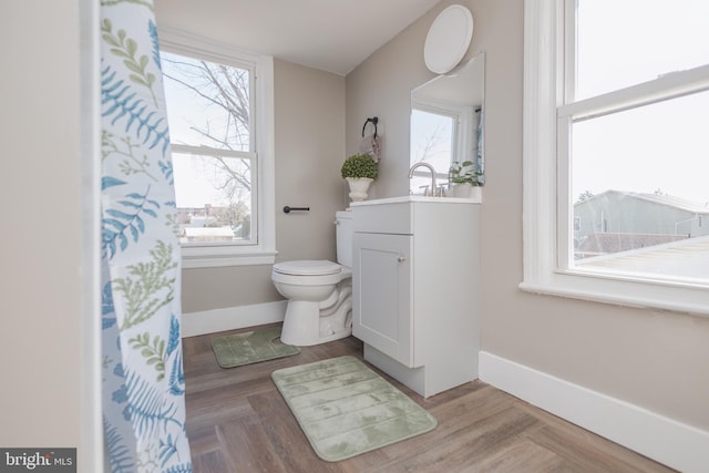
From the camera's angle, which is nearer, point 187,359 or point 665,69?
point 665,69

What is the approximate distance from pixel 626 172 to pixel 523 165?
358mm

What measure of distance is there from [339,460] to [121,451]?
0.77 metres

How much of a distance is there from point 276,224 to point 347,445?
1.77 metres

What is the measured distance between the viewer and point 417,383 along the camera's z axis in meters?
1.50

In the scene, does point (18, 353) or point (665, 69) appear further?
point (665, 69)

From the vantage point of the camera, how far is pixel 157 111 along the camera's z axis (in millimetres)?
525

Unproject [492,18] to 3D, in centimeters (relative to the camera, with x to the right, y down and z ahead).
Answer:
(68, -107, 158)

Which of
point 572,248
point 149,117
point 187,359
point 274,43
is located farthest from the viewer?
point 274,43

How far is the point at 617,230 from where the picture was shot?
1236mm

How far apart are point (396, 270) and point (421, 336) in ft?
1.03

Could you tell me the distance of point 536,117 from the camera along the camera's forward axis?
54.4 inches

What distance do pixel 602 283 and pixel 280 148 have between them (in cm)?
221

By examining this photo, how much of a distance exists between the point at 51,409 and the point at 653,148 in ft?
5.50

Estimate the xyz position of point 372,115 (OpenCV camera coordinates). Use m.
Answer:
(0.14, -0.93, 2.48)

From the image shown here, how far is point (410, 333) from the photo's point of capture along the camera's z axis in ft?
4.71

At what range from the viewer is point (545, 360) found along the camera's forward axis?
137 centimetres

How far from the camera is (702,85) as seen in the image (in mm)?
1021

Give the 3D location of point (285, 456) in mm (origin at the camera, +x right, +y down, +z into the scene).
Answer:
(-234, 745, 1088)

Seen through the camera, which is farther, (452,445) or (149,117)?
(452,445)

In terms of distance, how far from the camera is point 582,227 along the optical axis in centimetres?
133

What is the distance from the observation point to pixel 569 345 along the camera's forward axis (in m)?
1.29

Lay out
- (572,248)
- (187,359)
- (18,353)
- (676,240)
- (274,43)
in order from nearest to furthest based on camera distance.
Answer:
1. (18,353)
2. (676,240)
3. (572,248)
4. (187,359)
5. (274,43)
